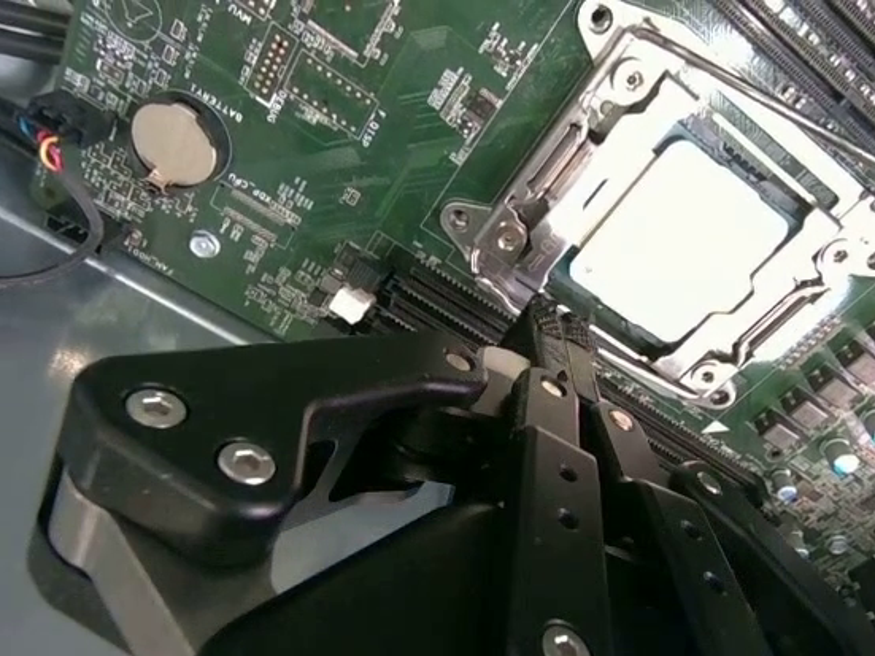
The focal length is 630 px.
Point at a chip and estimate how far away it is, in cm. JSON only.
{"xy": [680, 239], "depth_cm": 15.4}
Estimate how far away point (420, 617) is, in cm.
6.7
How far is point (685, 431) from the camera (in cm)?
19.8
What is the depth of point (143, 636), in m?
0.066
